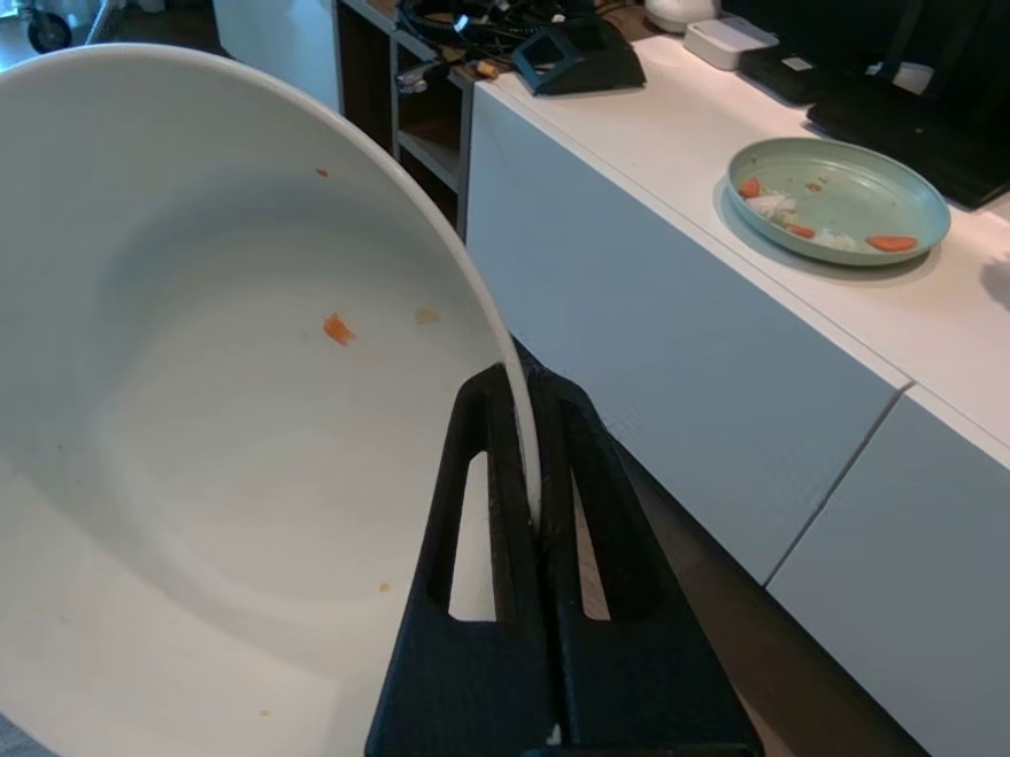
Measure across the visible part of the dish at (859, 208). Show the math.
Actual size ≈ 19.7 cm
Opposite edges: (727, 175), (947, 230)
Size in pixels = sqrt((947 - 727)^2 + (230 - 175)^2) = 227 px
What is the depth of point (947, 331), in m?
0.595
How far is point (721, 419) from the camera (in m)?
0.731
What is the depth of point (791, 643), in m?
0.863
